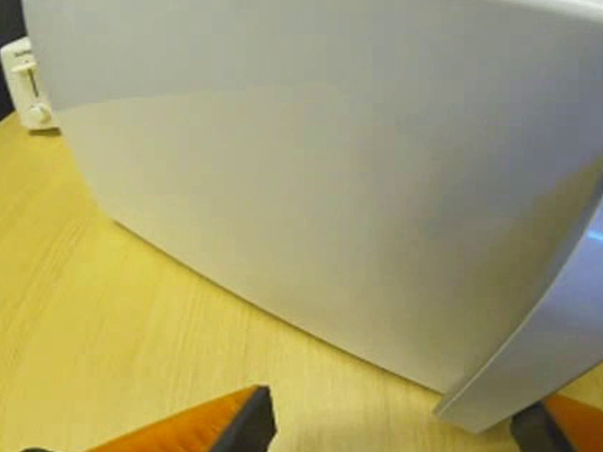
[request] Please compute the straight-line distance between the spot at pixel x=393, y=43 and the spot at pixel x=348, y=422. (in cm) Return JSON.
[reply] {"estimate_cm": 21}
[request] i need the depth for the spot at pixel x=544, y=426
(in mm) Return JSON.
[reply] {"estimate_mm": 106}
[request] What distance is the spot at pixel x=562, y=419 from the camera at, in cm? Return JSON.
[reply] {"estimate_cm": 11}
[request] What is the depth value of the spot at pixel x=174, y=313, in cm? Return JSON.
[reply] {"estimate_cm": 28}
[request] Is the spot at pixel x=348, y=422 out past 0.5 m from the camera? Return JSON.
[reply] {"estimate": false}
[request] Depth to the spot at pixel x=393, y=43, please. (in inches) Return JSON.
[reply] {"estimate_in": 4}
